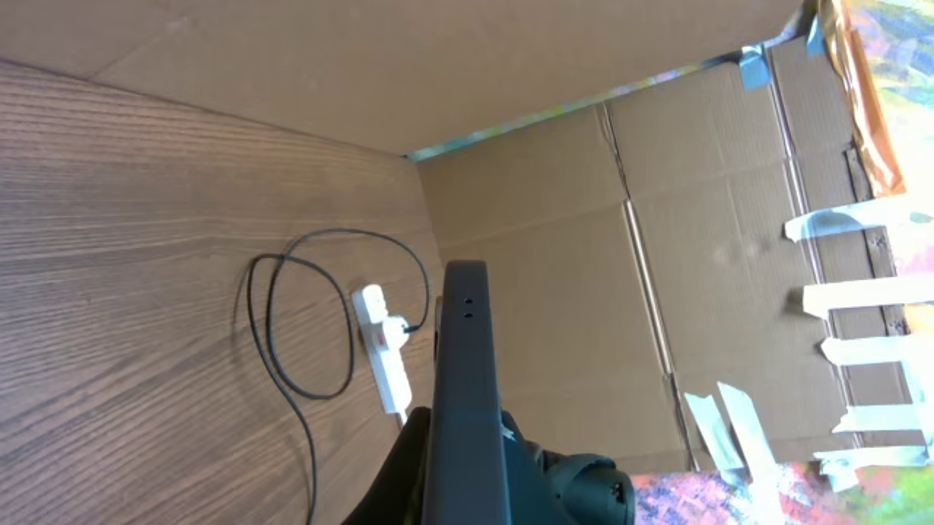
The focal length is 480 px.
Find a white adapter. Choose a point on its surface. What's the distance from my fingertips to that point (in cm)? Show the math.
Where the fingertips would meet: pixel (463, 430), depth: about 9.5 cm
White adapter: pixel (384, 327), depth: about 73.1 cm
Ahead = object depth - fingertip depth = 73.1 - 9.5 = 63.6 cm
Right of the fingertips: about -12.8 cm
Down from the fingertips: about 6.5 cm
Distance = sqrt(ahead^2 + right^2 + down^2) = sqrt(63.6^2 + (-12.8)^2 + 6.5^2) = 65.2 cm
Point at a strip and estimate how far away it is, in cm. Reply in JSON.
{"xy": [893, 290], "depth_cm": 87.5}
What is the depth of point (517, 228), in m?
1.076
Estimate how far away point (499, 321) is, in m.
1.110
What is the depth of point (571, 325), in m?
1.059
